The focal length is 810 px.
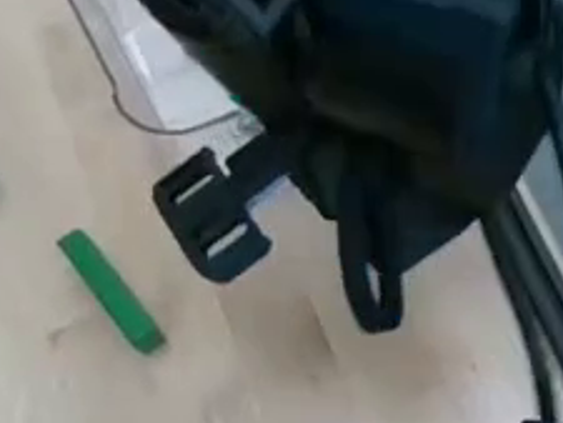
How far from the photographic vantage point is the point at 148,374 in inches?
18.28

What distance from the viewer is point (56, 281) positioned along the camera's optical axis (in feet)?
1.628

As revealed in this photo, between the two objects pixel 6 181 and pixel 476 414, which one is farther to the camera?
pixel 6 181

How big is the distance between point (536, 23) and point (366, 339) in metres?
0.257

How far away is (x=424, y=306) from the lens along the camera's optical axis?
45.4 cm

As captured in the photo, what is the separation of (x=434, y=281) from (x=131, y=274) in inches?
6.75

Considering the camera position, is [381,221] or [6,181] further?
[6,181]

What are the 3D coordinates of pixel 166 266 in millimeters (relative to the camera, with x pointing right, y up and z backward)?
(-62, -33, -490)

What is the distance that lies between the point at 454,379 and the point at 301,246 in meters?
0.118

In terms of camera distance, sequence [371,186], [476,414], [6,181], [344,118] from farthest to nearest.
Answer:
1. [6,181]
2. [476,414]
3. [371,186]
4. [344,118]

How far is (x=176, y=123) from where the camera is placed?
528 millimetres

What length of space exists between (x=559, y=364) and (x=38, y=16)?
1.280 feet

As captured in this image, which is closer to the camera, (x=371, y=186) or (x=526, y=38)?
(x=526, y=38)

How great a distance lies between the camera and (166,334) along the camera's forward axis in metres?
0.472

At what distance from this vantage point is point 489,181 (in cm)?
26.3

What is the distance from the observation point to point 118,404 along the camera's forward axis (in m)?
0.460

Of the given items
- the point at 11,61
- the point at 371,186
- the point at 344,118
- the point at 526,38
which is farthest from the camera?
the point at 11,61

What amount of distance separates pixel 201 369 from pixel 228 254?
0.121m

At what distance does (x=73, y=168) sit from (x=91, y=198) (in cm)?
2.3

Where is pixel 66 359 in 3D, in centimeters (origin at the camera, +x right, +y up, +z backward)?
(-11.3, -8.2, -47.6)

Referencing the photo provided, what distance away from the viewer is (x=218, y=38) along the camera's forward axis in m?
0.277

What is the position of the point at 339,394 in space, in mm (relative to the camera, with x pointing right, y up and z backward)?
(31, -100, -442)

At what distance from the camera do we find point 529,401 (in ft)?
1.384
